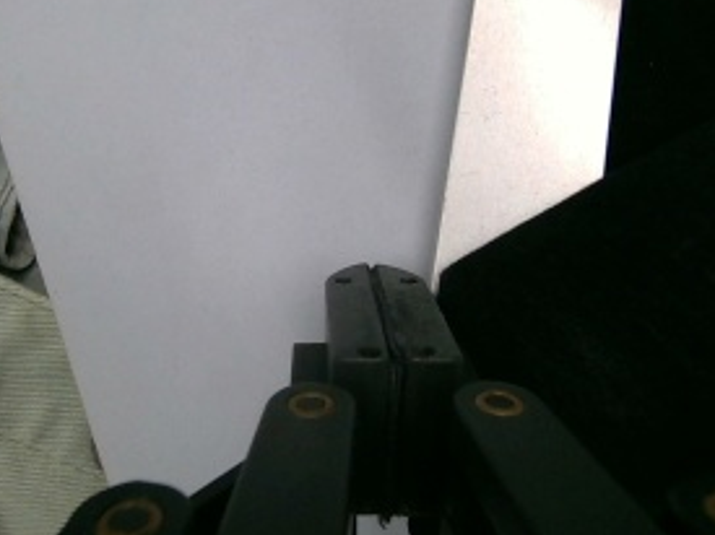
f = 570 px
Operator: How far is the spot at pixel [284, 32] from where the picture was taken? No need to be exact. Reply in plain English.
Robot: Its depth is about 122 millimeters.
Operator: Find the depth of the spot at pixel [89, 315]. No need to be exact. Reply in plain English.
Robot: 115 millimeters or so.
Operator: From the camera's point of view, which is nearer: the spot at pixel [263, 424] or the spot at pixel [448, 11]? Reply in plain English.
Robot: Going with the spot at pixel [263, 424].
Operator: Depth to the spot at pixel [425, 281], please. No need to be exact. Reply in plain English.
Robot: It's 102 millimeters away.
